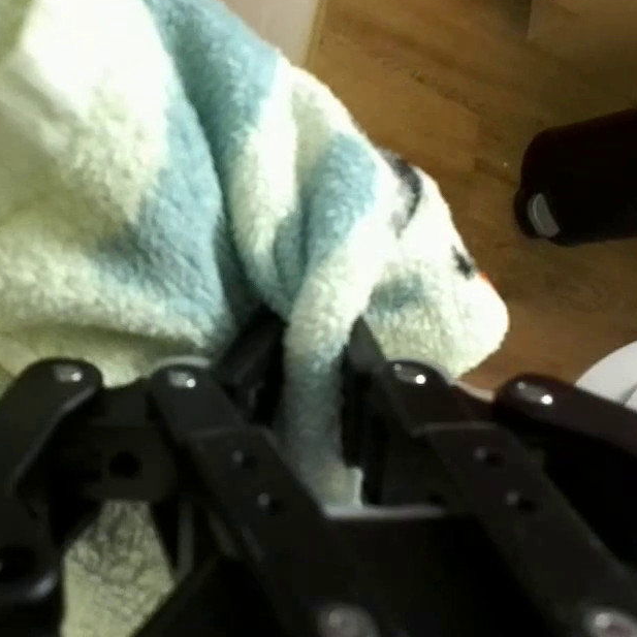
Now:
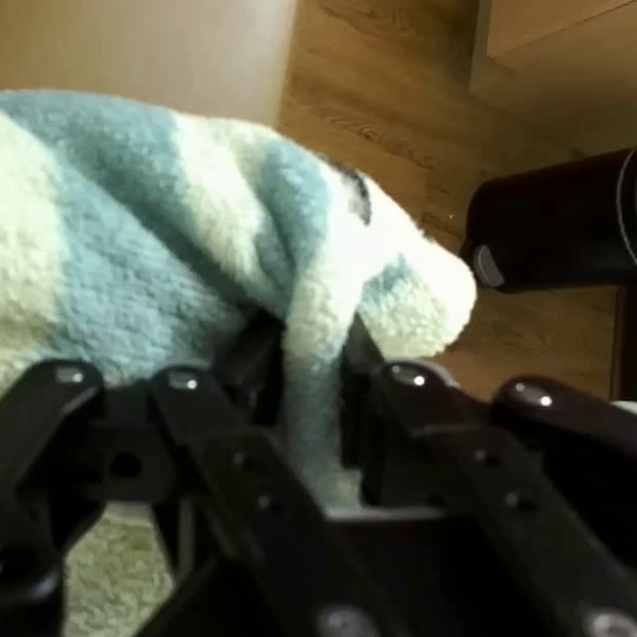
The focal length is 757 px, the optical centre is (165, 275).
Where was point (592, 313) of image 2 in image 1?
out of view
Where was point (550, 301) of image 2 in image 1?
[607, 258]
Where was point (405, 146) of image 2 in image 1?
[459, 91]
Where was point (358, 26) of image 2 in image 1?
out of view
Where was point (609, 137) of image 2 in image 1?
out of view
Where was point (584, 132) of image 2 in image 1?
out of view
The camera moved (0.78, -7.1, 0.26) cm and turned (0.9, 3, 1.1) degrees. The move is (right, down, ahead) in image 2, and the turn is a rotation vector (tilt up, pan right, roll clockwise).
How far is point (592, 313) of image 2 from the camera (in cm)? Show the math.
Match in image 1: out of view, so can't triangulate
Estimated depth ~ 141.8 cm
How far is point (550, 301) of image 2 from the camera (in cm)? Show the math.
Match in image 1: (607, 258)
Lens distortion: small
Without the rotation = (607, 258) rotated by (-0.9, -3, -1.1) degrees = (555, 262)
Disparity in y = 262 - 301 = -39 px
Pixels from centre = 262 - 275 = -13 px
Depth = (focal length * move down - pixels from centre * move ahead) / disparity = (757 * (-7.1) - (-13) * 0.26) / (-39) = (-5374.7 - (-3.38)) / (-39) = -5371.32 / (-39) = 137.7 cm
